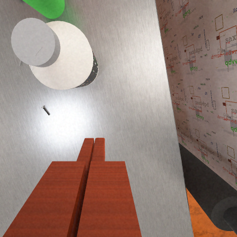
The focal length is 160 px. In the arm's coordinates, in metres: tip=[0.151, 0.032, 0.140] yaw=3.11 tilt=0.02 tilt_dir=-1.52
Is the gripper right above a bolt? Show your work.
Bolt: pixel (45, 110)
Where the gripper would land: (101, 109)
Offset right in the image ≈ -0.114 m
Offset up in the image ≈ 0.000 m
Image right, in the arm's axes = (cos(yaw), sin(yaw)) = (cos(3.11), sin(3.11)) = (-1.000, 0.032)
Image up, in the arm's axes = (-sin(yaw), cos(yaw)) = (-0.032, -1.000)
Move = offset right × image right + offset up × image up = -0.114 × (-1.000, 0.032) + 0.000 × (-0.032, -1.000) = (0.114, -0.004) m
Target = tip + move = (0.151, 0.032) + (0.114, -0.004) = (0.265, 0.028) m
Length of the move = √(0.114² + (-0.004)²) = 0.114 m
Lined up (within 0.02 m)? 0.114 ≥ 0.02, so no
